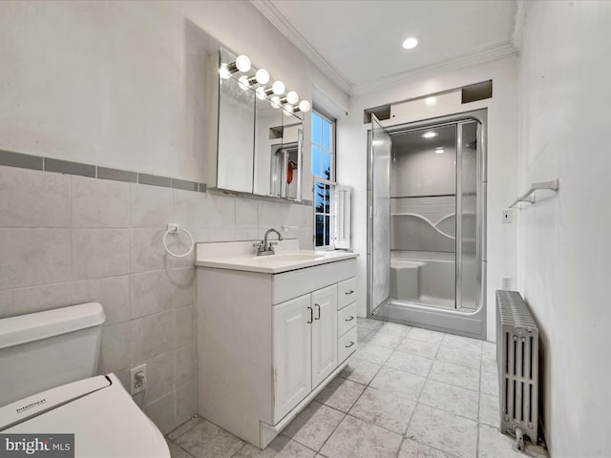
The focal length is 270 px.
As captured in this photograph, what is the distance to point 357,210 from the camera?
3.14 meters

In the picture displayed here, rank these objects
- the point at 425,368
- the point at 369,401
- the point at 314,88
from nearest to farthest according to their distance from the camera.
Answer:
the point at 369,401, the point at 425,368, the point at 314,88

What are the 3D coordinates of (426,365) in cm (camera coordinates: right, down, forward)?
(92, 104, 209)

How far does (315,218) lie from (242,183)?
121 cm

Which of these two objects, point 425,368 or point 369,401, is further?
point 425,368

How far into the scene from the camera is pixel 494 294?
2502 millimetres

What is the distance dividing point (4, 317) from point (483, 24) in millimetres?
3312

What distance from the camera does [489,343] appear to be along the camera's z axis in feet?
8.24

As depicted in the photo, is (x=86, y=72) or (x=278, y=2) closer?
(x=86, y=72)

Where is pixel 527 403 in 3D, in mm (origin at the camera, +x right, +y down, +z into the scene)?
(1090, 855, 1349)

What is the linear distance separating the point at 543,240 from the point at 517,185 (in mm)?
1234

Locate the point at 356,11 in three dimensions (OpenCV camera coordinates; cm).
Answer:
(38, -160, 203)

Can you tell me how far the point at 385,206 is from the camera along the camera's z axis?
10.2 ft

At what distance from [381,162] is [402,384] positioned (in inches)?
82.2

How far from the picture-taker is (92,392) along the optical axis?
89cm

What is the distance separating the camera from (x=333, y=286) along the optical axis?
69.4 inches

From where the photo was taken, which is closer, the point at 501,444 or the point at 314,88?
the point at 501,444

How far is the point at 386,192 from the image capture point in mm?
3146

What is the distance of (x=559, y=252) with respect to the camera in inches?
43.1

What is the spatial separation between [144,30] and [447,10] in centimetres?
205

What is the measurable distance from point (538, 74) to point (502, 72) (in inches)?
44.8

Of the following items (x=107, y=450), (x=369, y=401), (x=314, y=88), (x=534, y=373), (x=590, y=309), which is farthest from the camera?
(x=314, y=88)

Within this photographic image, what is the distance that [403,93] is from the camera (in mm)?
2916
